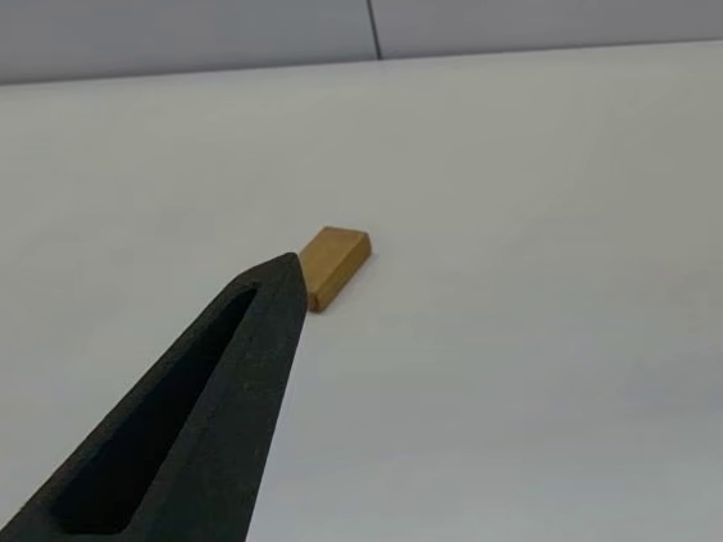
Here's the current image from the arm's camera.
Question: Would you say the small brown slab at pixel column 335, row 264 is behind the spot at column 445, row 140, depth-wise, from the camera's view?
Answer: no

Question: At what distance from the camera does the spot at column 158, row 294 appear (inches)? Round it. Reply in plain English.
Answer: Along the camera's viewing axis, the spot at column 158, row 294 is 20 in out.

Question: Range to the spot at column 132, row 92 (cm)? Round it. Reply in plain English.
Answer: The spot at column 132, row 92 sits 76 cm from the camera.

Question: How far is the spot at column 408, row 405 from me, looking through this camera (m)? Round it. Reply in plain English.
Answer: The camera is separated from the spot at column 408, row 405 by 0.38 m.

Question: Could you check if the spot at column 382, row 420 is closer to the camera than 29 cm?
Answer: no

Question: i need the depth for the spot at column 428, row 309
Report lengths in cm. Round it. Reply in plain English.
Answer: Along the camera's viewing axis, the spot at column 428, row 309 is 44 cm out.

